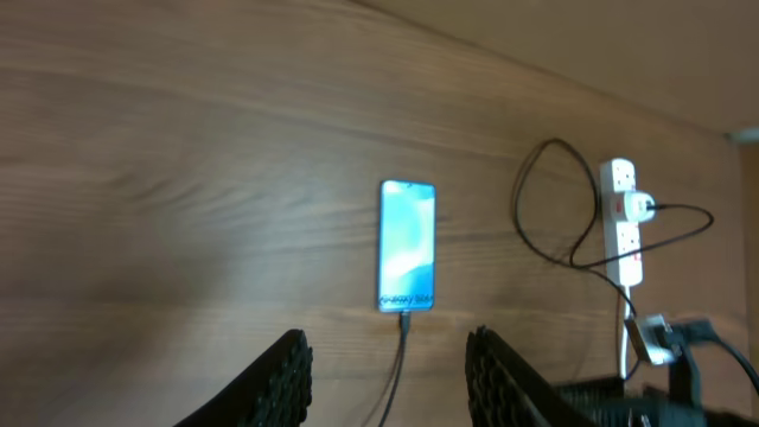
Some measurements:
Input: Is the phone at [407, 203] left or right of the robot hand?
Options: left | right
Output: right
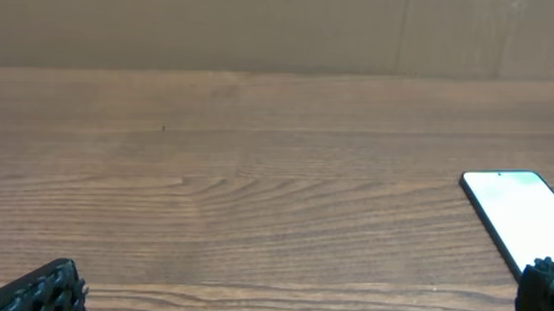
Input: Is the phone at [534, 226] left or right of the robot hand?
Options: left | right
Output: right
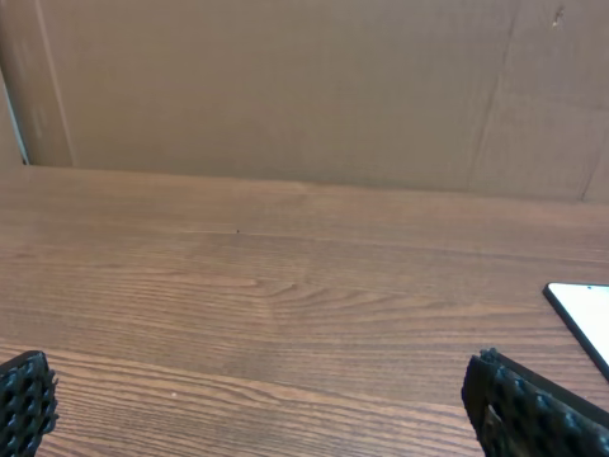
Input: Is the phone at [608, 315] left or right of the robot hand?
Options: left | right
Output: right
